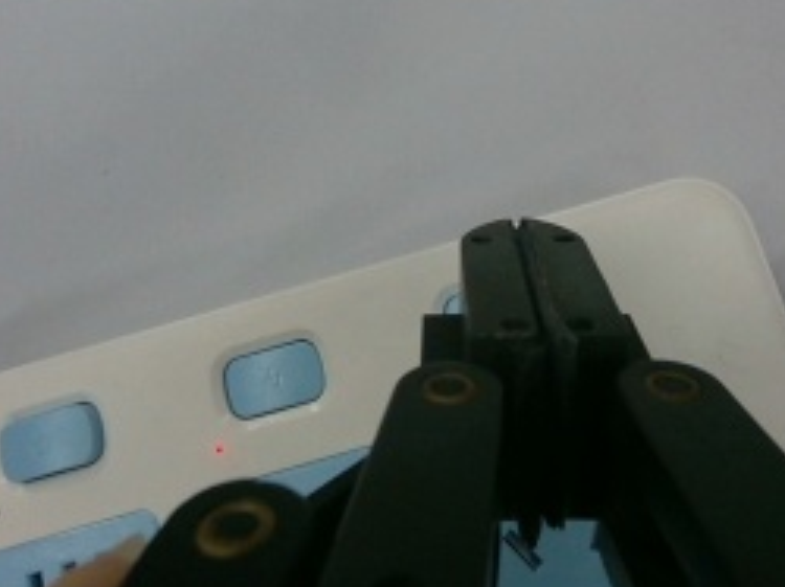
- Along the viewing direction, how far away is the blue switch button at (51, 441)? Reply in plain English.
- The blue switch button at (51, 441) is at a depth of 12.3 cm.
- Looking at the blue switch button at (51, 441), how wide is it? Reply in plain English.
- Measured across, the blue switch button at (51, 441) comes to 1.1 cm.
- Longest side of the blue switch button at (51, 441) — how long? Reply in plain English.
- At its longest, the blue switch button at (51, 441) measures roughly 1.9 cm.
